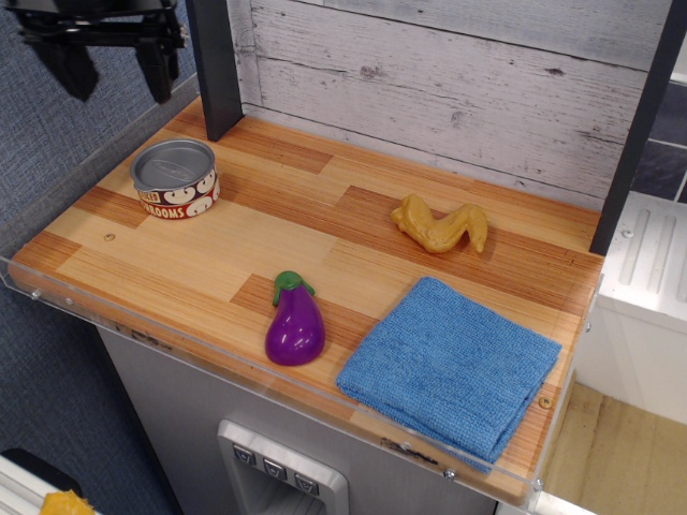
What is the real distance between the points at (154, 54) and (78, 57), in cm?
6.7
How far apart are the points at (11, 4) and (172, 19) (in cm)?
9.3
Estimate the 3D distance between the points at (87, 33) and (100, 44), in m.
0.009
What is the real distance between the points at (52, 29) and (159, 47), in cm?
6.9
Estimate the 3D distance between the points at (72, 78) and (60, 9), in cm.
5.2
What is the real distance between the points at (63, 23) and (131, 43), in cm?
4.5
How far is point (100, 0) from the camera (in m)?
0.355
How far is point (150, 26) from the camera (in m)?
0.369
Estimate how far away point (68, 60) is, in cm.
39.7
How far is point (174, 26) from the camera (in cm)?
37.3
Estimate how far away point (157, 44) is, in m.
0.372
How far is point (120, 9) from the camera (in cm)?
36.1
